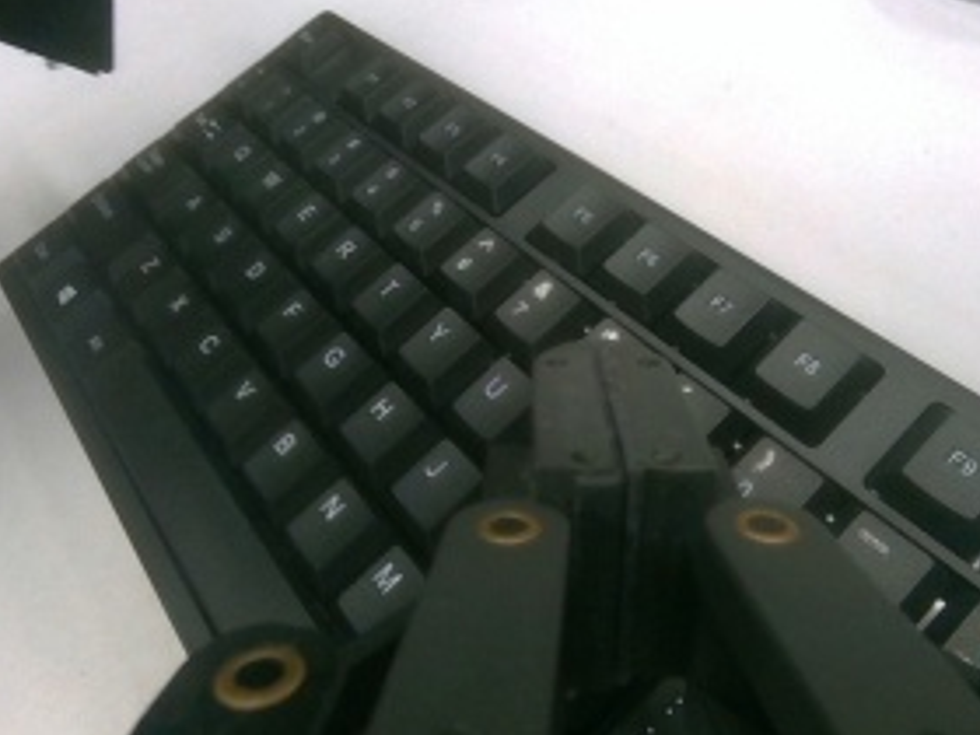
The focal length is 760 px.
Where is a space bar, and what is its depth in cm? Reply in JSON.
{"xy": [243, 593], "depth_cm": 14.0}
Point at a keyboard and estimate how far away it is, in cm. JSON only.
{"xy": [299, 292], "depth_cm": 17.4}
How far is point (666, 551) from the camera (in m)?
0.079
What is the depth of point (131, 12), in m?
0.317
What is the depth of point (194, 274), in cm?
19.3
